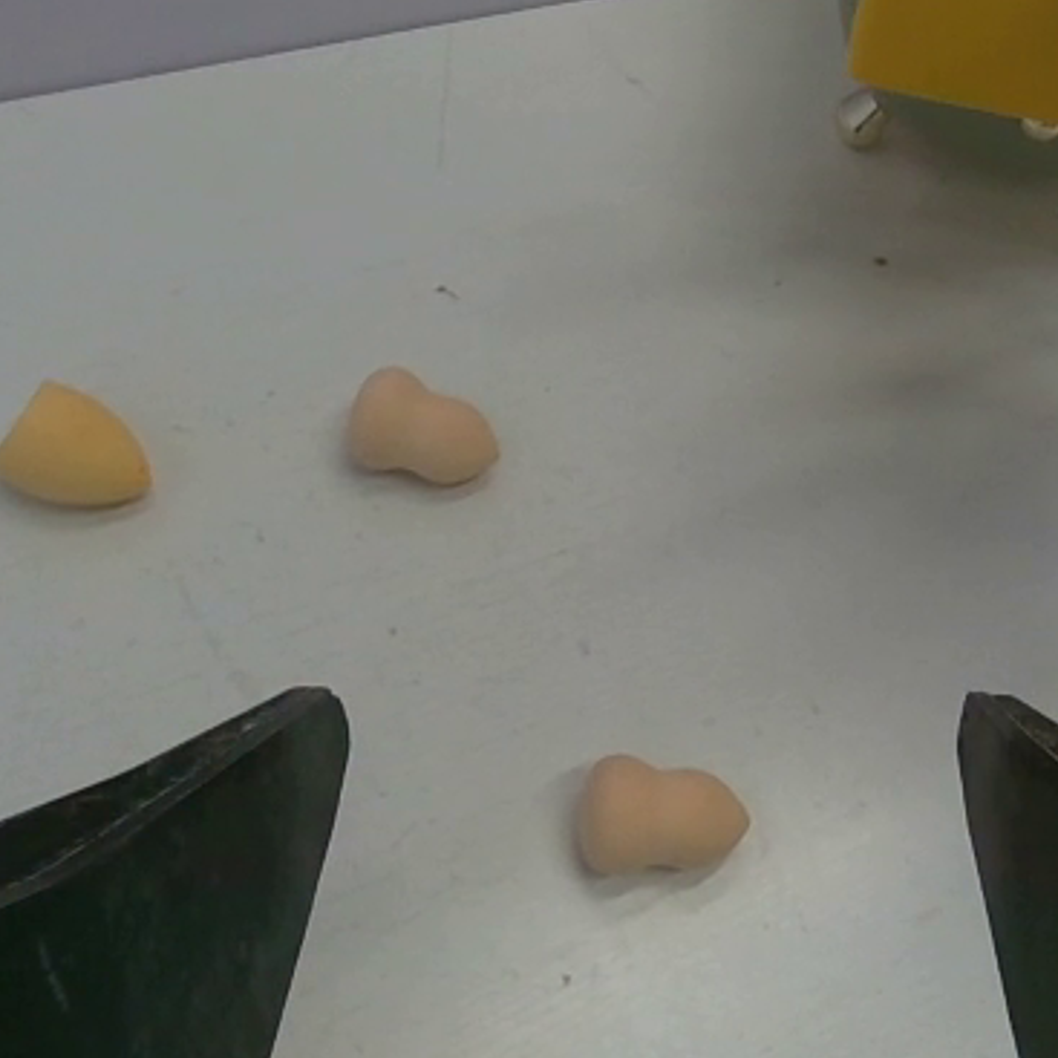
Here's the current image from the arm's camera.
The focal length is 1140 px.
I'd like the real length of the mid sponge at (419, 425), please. End to end, the mid sponge at (419, 425) spans about 0.056m.
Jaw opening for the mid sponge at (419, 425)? The physical width of the mid sponge at (419, 425) comes out to 0.032m.
